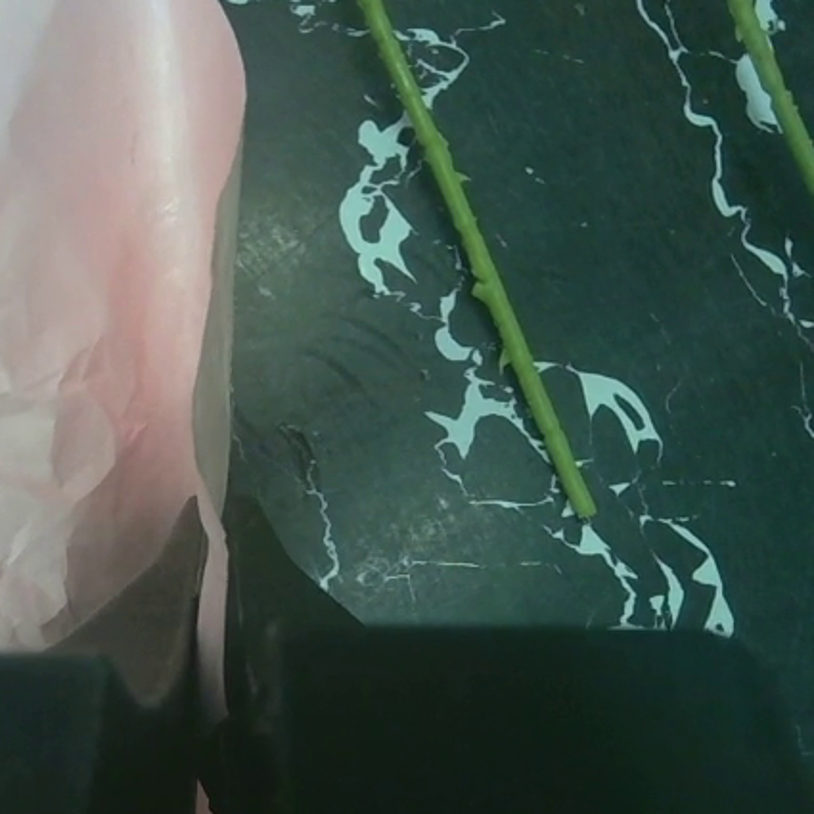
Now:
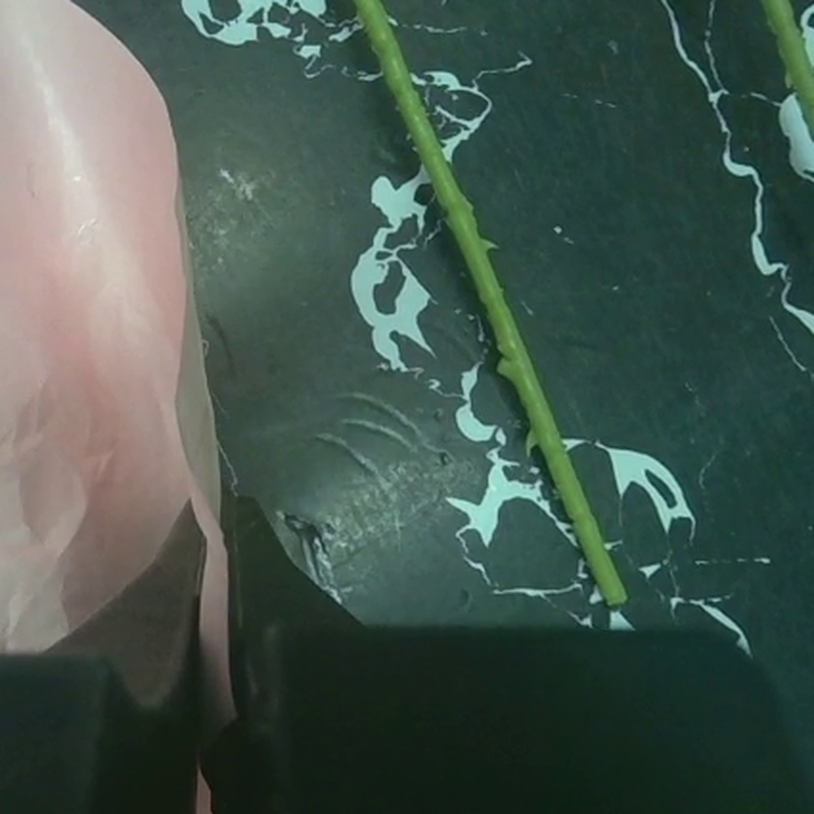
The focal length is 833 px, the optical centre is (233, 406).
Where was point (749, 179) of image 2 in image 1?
[709, 128]
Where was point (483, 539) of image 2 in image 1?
[460, 452]
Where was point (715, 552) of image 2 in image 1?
[682, 474]
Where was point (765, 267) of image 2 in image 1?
[725, 209]
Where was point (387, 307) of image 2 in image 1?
[372, 236]
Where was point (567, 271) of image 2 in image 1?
[538, 208]
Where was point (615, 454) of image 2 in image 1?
[585, 378]
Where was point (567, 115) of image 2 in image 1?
[538, 69]
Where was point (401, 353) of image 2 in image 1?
[384, 278]
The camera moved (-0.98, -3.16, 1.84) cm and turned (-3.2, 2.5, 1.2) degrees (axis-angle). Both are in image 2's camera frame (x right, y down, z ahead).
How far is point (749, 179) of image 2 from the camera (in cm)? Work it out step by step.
Same point in image 1: (709, 128)
Lens distortion: small
With the camera's turn undone = (709, 128) rotated by (3.2, -2.5, -1.2) degrees = (665, 73)
Disparity in y = 73 - 179 = -106 px
Pixels from centre = 73 - 406 = -333 px
Depth = (focal length * move down - pixels from centre * move ahead) / disparity = (833 * (-3.16) - (-333) * 1.84) / (-106) = (-2632.28 - (-612.72)) / (-106) = -2019.56 / (-106) = 19.1 cm
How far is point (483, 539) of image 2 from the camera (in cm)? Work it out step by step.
Same point in image 1: (460, 452)
Lens distortion: small
With the camera's turn undone = (460, 452) rotated by (3.2, -2.5, -1.2) degrees = (422, 401)
Disparity in y = 401 - 539 = -138 px
Pixels from centre = 401 - 406 = -5 px
Depth = (focal length * move down - pixels from centre * move ahead) / disparity = (833 * (-3.16) - (-5) * 1.84) / (-138) = (-2632.28 - (-9.2)) / (-138) = -2623.08 / (-138) = 19.0 cm
